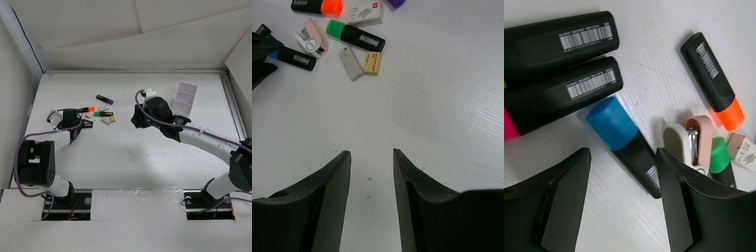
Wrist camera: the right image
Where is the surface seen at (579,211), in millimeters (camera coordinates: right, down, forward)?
(-29, 49, 117)

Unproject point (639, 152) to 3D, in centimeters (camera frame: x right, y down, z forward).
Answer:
(0.7, 2.1, 15.8)

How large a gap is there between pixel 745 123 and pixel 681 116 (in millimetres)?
106

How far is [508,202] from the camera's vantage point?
0.168 ft

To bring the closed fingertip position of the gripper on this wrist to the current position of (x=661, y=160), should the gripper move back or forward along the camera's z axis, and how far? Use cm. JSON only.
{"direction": "back", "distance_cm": 2.7}

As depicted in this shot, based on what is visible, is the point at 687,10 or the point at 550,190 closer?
the point at 550,190

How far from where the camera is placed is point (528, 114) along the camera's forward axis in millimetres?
112

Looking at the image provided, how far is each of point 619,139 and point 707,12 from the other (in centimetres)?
13.5

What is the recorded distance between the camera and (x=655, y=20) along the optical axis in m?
0.154

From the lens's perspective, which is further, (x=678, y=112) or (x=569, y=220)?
(x=678, y=112)

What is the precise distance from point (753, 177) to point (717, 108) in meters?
0.157

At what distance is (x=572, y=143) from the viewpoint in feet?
0.478

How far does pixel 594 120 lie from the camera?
13.5 centimetres

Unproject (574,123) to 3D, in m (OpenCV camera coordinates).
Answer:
(-0.039, -0.002, 0.142)

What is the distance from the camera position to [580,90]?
0.412ft

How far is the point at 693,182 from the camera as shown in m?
0.082

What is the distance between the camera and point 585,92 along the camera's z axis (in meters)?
0.127

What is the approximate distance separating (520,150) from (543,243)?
0.072m

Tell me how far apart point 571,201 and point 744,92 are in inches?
8.56

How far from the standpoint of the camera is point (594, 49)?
12.4 centimetres

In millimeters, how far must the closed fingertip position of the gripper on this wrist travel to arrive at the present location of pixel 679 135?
48

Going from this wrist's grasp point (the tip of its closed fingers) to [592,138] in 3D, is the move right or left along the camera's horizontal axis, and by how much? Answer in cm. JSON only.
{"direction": "left", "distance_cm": 2.2}

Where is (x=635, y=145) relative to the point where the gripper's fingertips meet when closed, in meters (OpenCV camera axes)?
(0.010, -0.004, 0.005)

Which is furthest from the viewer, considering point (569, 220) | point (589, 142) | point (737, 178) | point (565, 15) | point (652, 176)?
point (737, 178)

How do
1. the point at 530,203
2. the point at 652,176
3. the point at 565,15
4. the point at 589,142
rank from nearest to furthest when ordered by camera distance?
the point at 530,203, the point at 565,15, the point at 589,142, the point at 652,176

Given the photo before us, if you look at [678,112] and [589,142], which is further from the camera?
[678,112]

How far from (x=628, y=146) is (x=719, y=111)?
104 millimetres
